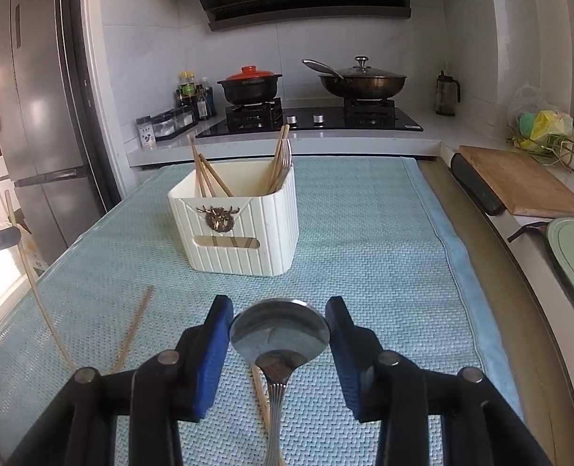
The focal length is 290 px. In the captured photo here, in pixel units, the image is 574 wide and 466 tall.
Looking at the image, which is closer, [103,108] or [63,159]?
[103,108]

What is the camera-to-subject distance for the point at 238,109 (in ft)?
3.325

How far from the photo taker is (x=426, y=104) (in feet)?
3.697

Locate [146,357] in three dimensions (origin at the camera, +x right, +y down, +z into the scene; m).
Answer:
(-0.165, 0.150, 0.291)

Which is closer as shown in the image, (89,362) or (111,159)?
(89,362)

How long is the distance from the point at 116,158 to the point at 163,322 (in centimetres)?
76.3

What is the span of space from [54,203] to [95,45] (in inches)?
31.34

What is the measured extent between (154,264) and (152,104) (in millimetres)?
864

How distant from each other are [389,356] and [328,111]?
1151 millimetres

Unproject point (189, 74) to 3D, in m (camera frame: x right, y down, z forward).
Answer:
(-0.455, -0.746, 1.163)

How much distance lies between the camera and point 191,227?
375 millimetres

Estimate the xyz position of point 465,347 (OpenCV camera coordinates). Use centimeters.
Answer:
(20.1, 13.0, 26.3)

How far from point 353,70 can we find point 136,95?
80.5cm

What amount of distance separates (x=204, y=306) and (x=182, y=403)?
30.8 centimetres

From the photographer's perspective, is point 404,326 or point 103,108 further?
point 103,108

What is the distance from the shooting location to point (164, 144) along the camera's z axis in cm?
91.0

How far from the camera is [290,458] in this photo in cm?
19.3

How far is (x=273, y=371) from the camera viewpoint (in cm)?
10.3

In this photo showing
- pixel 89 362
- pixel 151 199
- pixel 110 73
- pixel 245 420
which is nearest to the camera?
pixel 245 420

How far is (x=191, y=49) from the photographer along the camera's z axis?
1.159 meters

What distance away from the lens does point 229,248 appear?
0.383 meters

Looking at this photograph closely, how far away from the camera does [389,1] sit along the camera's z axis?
84.1cm

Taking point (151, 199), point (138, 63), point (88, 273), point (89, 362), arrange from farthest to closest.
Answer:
point (138, 63) → point (151, 199) → point (88, 273) → point (89, 362)
